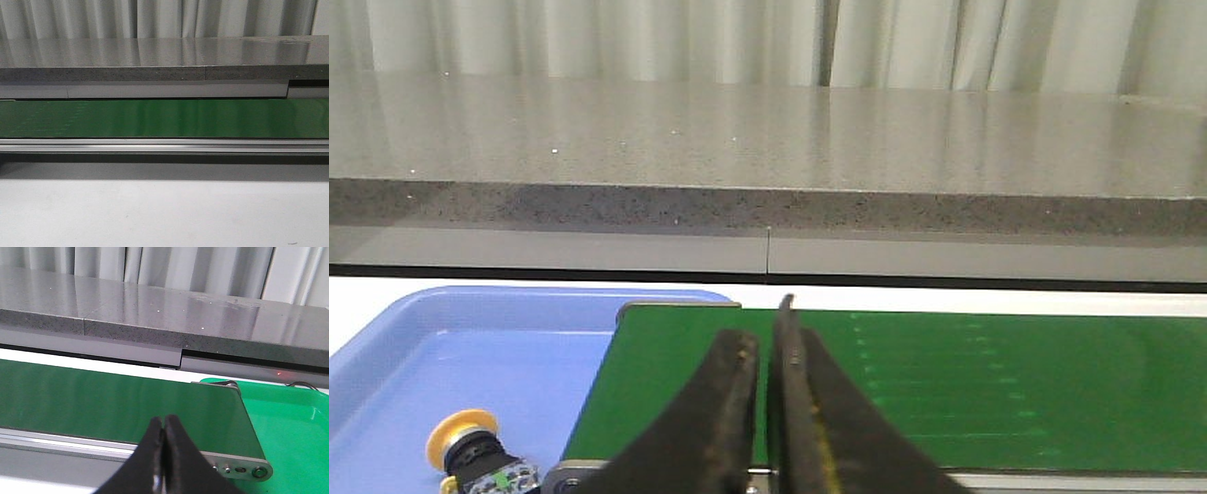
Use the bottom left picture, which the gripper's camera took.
Give me the range from the camera to the green tray near (293, 424).
Answer:
About 16.5 inches
Does the spot at pixel (275, 466) appear deeper in the image than the spot at pixel (306, 355)?
Answer:
No
What is the distance between the camera and the spot at pixel (155, 270)?
Answer:
About 36.4 inches
Tell which is farther away: the spot at pixel (80, 365) or the spot at pixel (68, 455).
Answer:
The spot at pixel (80, 365)
Which sits further from the lens, the spot at pixel (202, 330) or the spot at pixel (287, 443)?
Answer:
The spot at pixel (202, 330)
Calculate the distance from the green tray near (293, 424) to the spot at pixel (275, 466).
Answer:
About 4.5 inches
So how far is the spot at pixel (155, 270) from the spot at pixel (287, 443)?
Answer:
About 29.4 inches
I'd like to know the distance between the spot at pixel (202, 330) and the spot at pixel (68, 455).
Answer:
About 14.4 inches
